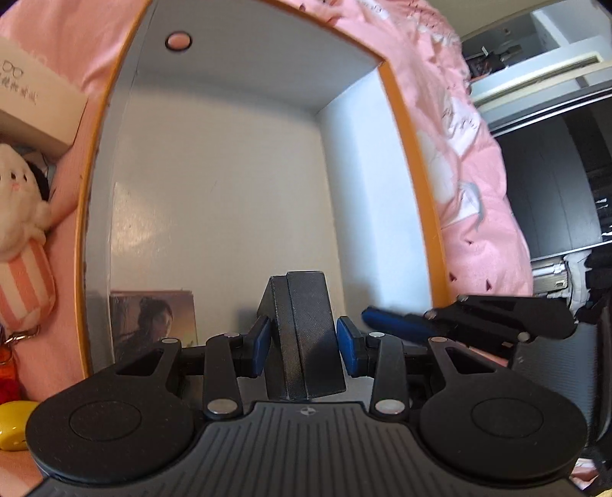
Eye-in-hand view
**Question:** Which one is farther, camera-wise: the orange cardboard box @ x=406, y=126 or the dark grey box @ x=306, y=306?
**Answer:** the orange cardboard box

**Question:** Depth comparison between the surface at x=248, y=56 and the printed portrait @ x=153, y=321: which is farther?
**Answer:** the surface at x=248, y=56

**Question:** Is the surface at x=378, y=177 further back in the scene than the surface at x=140, y=174? Write 1 for yes and 0 for no.
**Answer:** 1

**Question:** Give an estimate of the distance between the printed portrait @ x=153, y=321 and the orange cardboard box @ x=406, y=126. I need it in millimetres.
**Answer:** 241 millimeters

**Question:** Give me the direct distance from the dark grey box @ x=306, y=306 to the surface at x=234, y=260. I need it in millimetres.
**Answer:** 95 millimeters

**Question:** So how far is the surface at x=248, y=56 from the surface at x=302, y=67 in millimetres?
**Answer:** 53 millimeters

